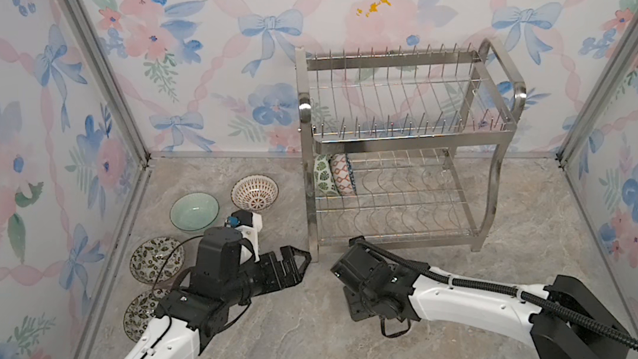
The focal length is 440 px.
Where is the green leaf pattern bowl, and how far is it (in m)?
(324, 184), 1.034 m
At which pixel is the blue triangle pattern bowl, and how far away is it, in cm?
(339, 164), 103.7 cm
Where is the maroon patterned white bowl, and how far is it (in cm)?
(255, 191), 112.8 cm
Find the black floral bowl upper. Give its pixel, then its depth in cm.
(155, 260), 100.2 cm
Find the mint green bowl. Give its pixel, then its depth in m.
(194, 212), 1.074 m
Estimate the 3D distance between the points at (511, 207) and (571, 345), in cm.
70.0
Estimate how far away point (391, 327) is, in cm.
92.0
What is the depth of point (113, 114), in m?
1.11
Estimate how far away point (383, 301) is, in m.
0.65
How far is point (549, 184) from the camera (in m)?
1.18
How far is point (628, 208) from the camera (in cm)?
102.0
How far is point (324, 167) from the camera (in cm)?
102.6
